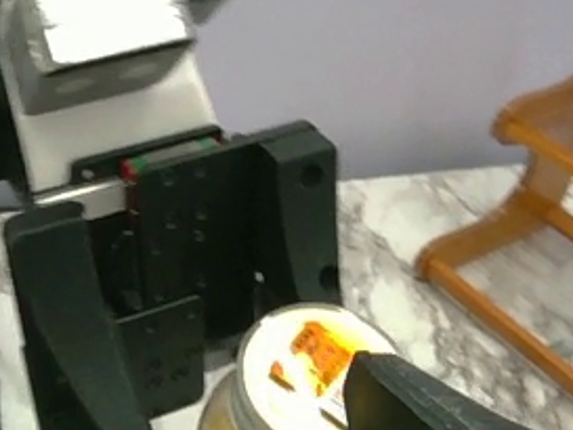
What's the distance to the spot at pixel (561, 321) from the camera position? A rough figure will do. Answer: around 30 inches
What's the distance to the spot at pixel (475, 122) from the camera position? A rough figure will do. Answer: around 38 inches
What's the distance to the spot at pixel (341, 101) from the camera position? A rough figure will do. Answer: around 35 inches
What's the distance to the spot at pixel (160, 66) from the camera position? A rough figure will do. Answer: around 9 inches
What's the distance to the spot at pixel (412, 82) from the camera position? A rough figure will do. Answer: around 36 inches
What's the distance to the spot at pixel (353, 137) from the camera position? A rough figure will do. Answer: around 36 inches
